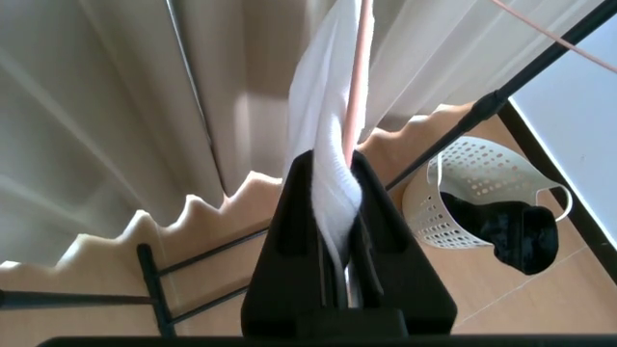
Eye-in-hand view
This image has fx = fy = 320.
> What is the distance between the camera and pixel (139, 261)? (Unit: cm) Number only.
109.8
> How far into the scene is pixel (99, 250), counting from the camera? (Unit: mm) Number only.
1105
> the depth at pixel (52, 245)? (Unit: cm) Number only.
94.9
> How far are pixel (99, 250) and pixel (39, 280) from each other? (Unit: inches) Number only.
7.7
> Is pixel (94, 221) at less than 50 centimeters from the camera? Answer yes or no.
No
